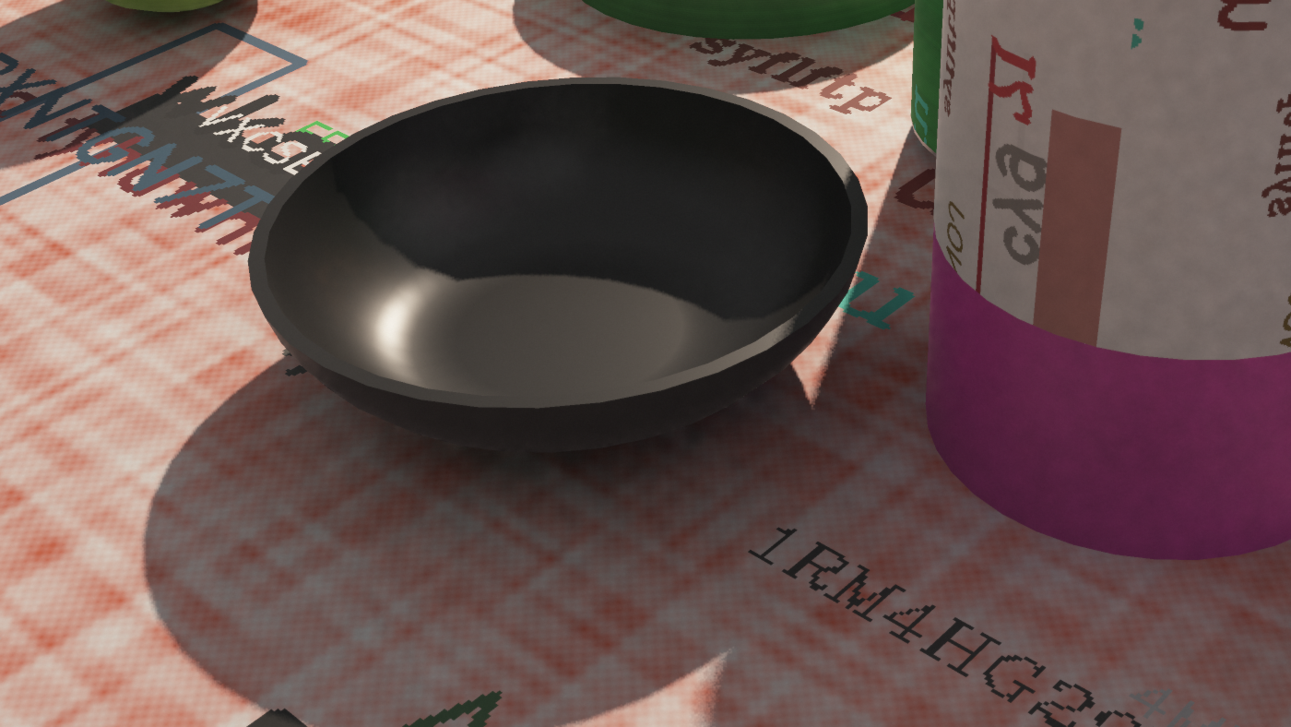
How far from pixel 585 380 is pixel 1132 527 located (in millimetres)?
102

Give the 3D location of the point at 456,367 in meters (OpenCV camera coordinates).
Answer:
(-0.035, 0.001, 0.330)

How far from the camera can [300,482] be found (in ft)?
1.021

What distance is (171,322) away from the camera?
355 mm

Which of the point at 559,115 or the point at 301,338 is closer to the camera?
the point at 301,338

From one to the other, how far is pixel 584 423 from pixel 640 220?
9.1 cm

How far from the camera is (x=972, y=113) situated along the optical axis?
0.859ft

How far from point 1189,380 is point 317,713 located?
0.461 feet

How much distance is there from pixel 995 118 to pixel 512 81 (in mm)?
198

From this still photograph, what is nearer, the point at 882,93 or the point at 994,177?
the point at 994,177

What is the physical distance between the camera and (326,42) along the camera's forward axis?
45.6 cm

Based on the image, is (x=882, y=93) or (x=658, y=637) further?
(x=882, y=93)

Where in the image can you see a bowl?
(560,260)

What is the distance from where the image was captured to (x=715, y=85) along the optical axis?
0.424 m

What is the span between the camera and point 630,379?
32.3 centimetres

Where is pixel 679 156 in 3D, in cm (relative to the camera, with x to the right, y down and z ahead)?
(0.7, -4.3, 36.3)

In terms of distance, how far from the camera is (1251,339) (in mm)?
257

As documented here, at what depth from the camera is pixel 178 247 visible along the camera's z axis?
37.8cm
